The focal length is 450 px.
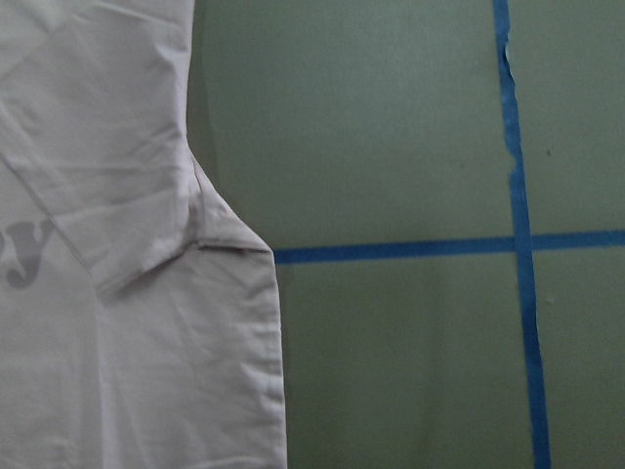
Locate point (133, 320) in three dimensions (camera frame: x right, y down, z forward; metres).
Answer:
(-0.113, 0.055, 0.283)

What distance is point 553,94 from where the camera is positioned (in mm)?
291

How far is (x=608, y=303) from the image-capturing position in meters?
0.275

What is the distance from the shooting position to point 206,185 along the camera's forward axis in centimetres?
28.8

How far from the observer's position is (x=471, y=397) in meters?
0.273

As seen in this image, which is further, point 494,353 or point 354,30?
point 354,30

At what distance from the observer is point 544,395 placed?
0.890 ft

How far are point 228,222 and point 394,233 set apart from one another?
10.5 centimetres

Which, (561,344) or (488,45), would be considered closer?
(561,344)

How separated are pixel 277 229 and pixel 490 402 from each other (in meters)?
0.168

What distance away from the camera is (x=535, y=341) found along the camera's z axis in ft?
0.902

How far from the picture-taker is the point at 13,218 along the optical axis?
0.296 meters

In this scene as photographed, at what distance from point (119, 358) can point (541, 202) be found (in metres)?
0.280

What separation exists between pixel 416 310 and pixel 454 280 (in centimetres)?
3.0

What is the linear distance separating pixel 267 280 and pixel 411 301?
91mm

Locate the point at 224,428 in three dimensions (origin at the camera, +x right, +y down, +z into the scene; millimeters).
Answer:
(-55, 120, 278)

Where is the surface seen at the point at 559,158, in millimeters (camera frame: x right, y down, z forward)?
(155, -47, 286)

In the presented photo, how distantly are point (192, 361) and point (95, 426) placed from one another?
70mm

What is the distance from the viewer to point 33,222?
11.61 inches

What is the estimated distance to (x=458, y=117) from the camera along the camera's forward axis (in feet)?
0.958
